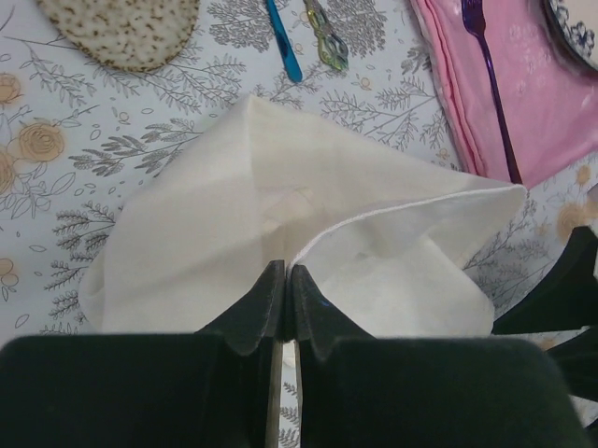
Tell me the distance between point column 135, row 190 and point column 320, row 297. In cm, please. 20.8 cm
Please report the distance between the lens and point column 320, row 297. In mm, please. 104 mm
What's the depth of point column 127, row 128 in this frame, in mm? 262 mm
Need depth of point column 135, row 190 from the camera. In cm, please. 26.6 cm
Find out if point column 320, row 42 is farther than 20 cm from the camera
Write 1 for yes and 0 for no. 1
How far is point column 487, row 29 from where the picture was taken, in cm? 34.4 cm
